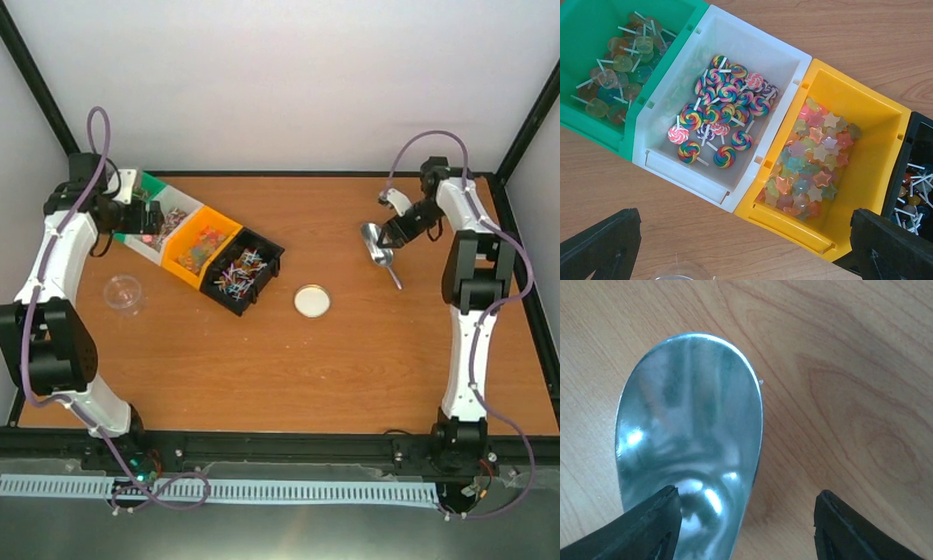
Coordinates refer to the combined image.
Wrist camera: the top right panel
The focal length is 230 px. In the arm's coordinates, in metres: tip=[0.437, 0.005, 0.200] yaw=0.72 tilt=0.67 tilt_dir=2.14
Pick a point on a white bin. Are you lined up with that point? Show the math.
White bin: at (756, 52)
Going straight down, the gripper lands at: (729, 206)
Error right in the image: about 0.027 m
Error up in the image: about 0.168 m
Image right, in the arm's axes = (cos(yaw), sin(yaw)) = (cos(0.72), sin(0.72)) = (0.752, 0.659)
Image up, in the arm's axes = (-sin(yaw), cos(yaw)) = (-0.659, 0.752)
Move = error right * image right + error up * image up = 0.027 * (0.752, 0.659) + 0.168 * (-0.659, 0.752) = (-0.090, 0.144) m
Goal = tip + move = (0.437, 0.005) + (-0.090, 0.144) = (0.347, 0.149) m
Distance to move = sqrt((-0.090)^2 + 0.144^2) = 0.170 m
Lined up (within 0.02 m)? 0.170 >= 0.02, so no
